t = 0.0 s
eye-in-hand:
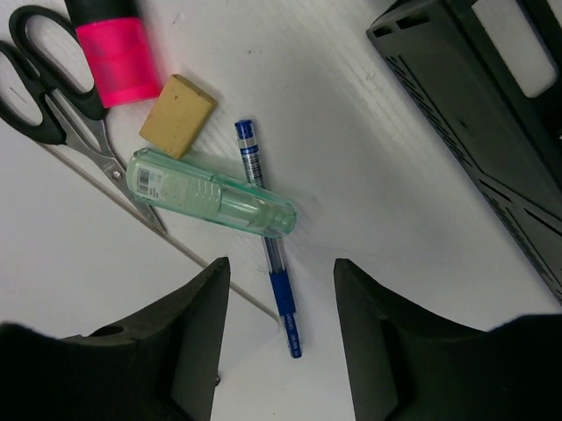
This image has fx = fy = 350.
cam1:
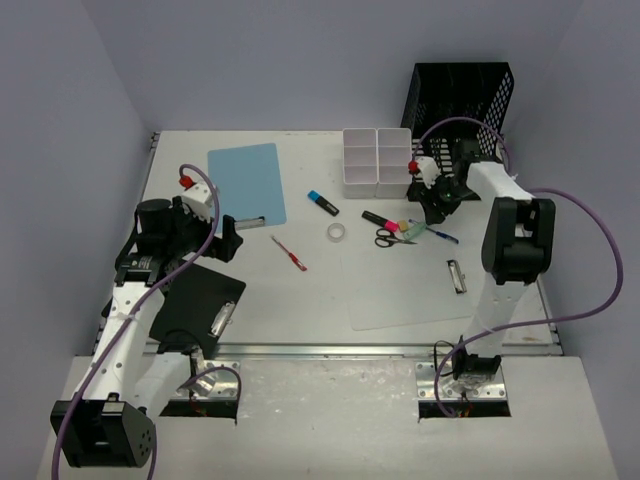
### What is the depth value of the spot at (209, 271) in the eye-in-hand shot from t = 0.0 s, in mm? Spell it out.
one hundred twenty-six millimetres

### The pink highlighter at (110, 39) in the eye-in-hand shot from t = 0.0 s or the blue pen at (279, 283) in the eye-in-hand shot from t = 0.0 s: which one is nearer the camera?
the pink highlighter

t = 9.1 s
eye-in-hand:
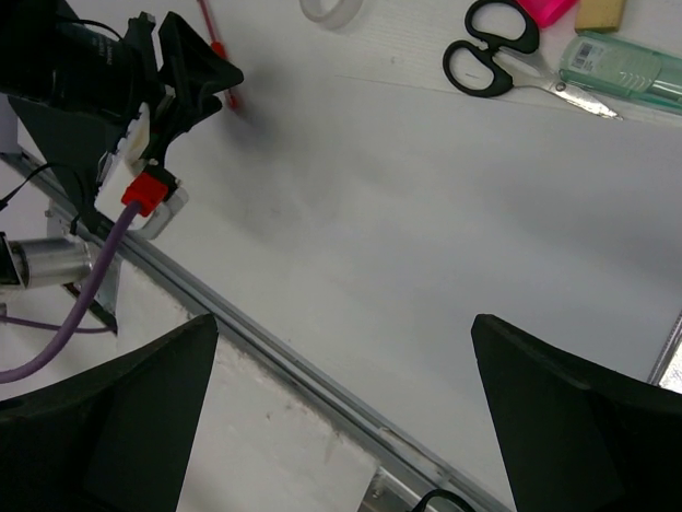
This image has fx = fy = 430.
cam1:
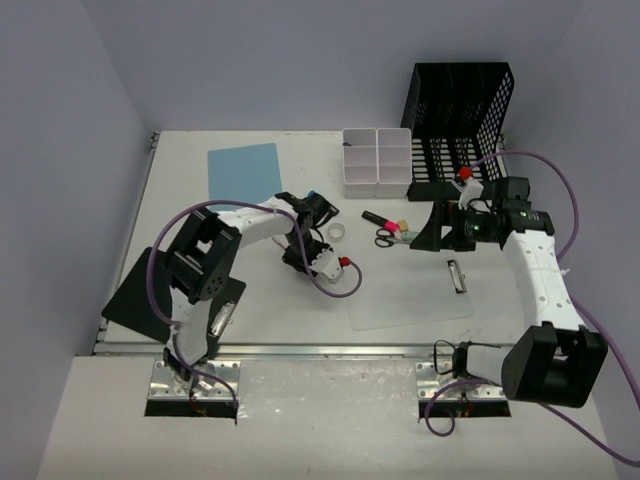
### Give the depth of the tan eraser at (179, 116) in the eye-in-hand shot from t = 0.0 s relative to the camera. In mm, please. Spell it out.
one hundred fifty-four millimetres

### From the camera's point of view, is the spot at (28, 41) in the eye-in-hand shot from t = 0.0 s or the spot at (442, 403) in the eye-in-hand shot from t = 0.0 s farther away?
the spot at (28, 41) in the eye-in-hand shot from t = 0.0 s

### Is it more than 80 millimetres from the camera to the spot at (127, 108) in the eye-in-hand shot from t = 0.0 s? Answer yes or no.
yes

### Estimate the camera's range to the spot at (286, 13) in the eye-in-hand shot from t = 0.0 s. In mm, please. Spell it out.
one hundred forty-six millimetres

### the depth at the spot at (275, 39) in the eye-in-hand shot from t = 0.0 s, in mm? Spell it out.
one hundred fifty millimetres

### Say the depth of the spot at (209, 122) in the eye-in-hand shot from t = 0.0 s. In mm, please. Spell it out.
one hundred sixty-six millimetres

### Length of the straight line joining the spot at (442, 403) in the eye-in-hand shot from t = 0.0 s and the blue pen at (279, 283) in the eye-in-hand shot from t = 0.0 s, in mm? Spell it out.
one hundred forty-four millimetres

